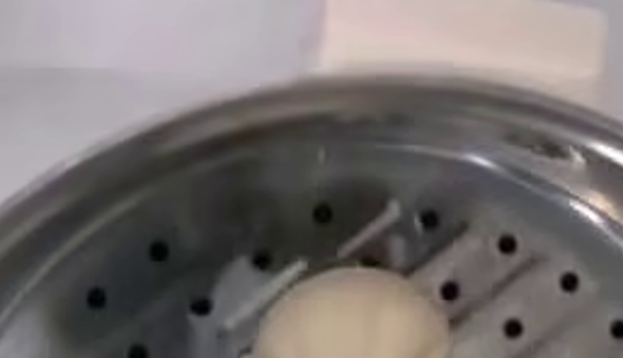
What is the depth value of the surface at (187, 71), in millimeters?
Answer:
406 millimeters
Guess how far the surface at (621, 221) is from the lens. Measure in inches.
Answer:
9.7 inches
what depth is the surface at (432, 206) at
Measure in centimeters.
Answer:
26.5 centimeters
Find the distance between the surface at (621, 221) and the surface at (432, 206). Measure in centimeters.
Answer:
5.9 centimeters
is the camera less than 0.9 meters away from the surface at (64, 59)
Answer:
Yes
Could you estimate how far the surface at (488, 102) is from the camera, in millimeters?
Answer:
192 millimeters
